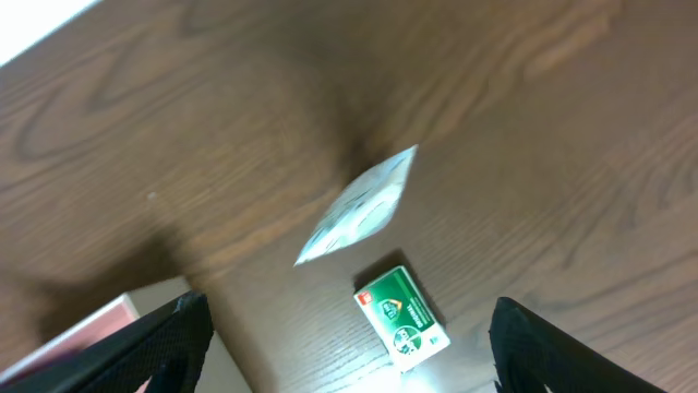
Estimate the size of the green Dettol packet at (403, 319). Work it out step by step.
True size: about 8.5 cm
Opposite edges: (378, 279), (426, 357)
Size in pixels = sqrt((426 - 378)^2 + (357 - 279)^2) = 92 px
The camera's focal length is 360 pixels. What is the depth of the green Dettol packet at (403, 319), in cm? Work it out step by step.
Depth = focal length * true size / size in pixels = 360 * 8.5 / 92 = 33.3 cm
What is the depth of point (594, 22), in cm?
35.9
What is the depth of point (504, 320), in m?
0.08
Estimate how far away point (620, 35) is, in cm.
35.6
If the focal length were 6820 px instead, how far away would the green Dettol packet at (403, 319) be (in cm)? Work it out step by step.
Depth = focal length * true size / size in pixels = 6820 * 8.5 / 92 = 630.1 cm
